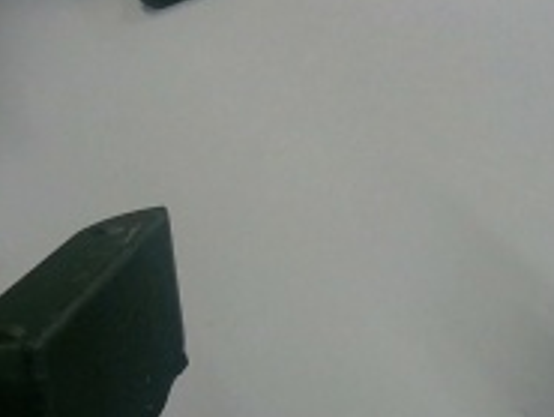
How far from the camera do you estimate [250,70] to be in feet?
0.836

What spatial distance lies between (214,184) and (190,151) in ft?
0.072

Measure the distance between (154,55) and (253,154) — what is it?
8.6 centimetres

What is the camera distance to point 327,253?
0.625 feet

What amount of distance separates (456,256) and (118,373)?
0.364 feet

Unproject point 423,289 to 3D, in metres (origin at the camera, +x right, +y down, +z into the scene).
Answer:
(0.039, 0.022, 0.169)

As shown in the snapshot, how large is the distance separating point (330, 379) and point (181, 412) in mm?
45

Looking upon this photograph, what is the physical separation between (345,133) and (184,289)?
72 millimetres

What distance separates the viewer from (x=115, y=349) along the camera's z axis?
0.267ft

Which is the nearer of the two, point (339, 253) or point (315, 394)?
point (315, 394)

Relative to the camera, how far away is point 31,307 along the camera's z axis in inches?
2.95

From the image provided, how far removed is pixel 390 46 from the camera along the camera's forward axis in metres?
0.228

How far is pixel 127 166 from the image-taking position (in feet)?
0.838

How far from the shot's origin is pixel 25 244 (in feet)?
0.842

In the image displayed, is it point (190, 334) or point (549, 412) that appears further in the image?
point (190, 334)

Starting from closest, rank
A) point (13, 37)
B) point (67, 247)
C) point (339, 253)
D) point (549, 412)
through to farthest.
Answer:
point (67, 247) → point (549, 412) → point (339, 253) → point (13, 37)

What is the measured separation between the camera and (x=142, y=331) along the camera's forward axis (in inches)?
3.47

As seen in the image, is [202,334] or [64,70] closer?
[202,334]

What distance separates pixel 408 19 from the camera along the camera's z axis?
231mm

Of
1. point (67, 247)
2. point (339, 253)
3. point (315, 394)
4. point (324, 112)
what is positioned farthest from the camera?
point (324, 112)

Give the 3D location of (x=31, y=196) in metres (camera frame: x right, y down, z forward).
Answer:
(-0.092, -0.004, 0.271)

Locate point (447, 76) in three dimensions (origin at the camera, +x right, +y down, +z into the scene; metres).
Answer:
(0.055, -0.043, 0.207)

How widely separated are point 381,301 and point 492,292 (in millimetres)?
30
